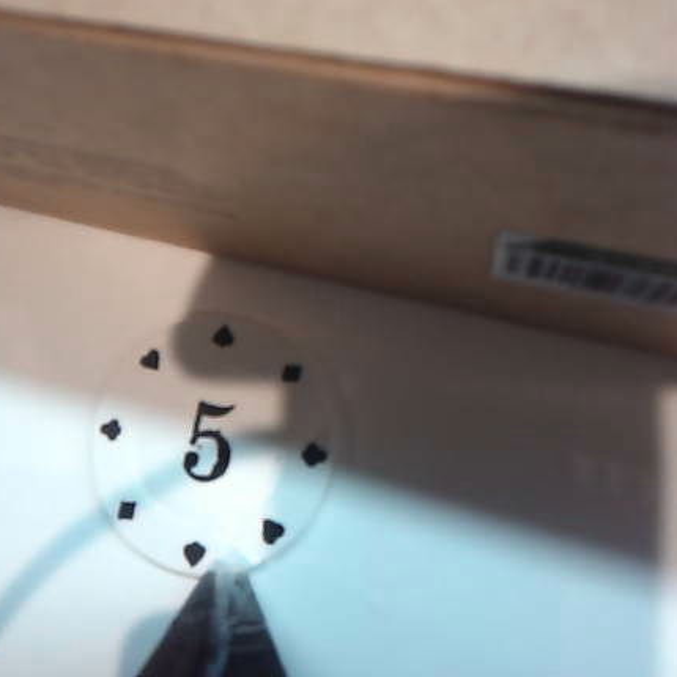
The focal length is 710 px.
jaw alignment to the white chip at <207, 447> ... Left 0.2in and up 0.2in.
jaw alignment to the rectangular brown box at <251, 140> ... Right 0.2in and up 2.4in.
forward fingertip travel left to the white chip at <207, 447> ... 0.7in.
